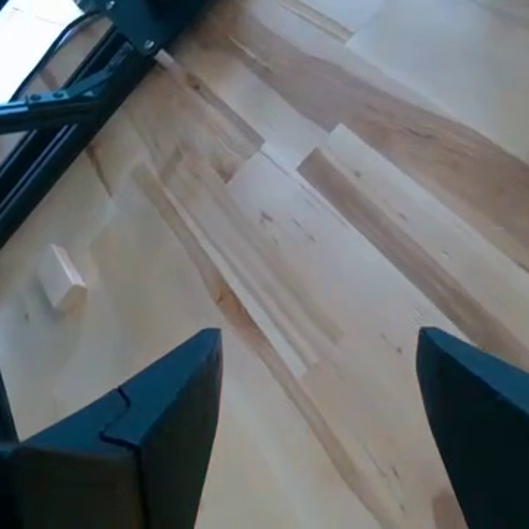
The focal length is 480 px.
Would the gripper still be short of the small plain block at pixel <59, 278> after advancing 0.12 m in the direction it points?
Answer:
Yes.
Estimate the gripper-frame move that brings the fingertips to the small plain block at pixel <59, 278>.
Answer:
203 mm left / 99 mm down / 286 mm forward.
